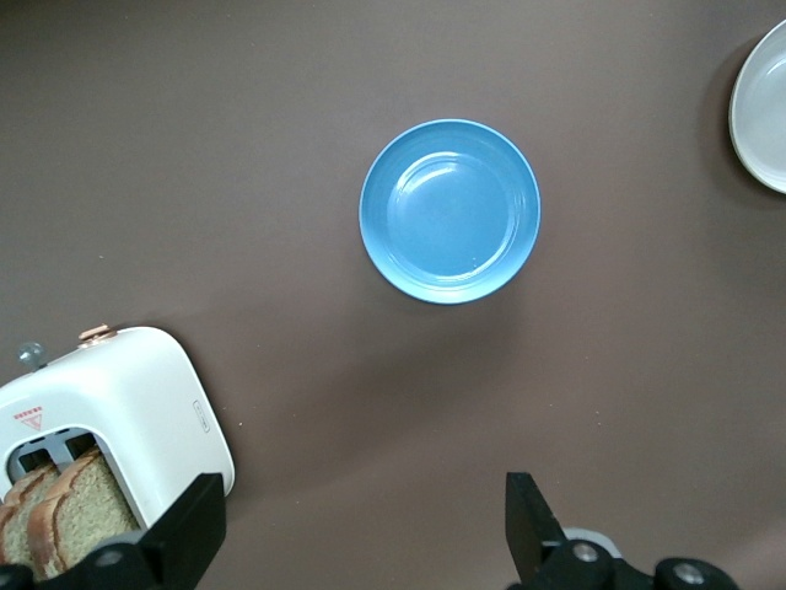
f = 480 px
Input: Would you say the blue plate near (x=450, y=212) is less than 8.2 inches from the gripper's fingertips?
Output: no
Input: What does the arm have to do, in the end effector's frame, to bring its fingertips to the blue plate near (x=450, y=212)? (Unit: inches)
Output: right 3 inches, up 5 inches, forward 15 inches
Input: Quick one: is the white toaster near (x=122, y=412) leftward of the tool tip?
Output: yes
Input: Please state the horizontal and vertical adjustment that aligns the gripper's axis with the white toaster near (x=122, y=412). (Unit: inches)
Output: left 9 inches, down 2 inches
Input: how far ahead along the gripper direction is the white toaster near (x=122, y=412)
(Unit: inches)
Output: about 9 inches
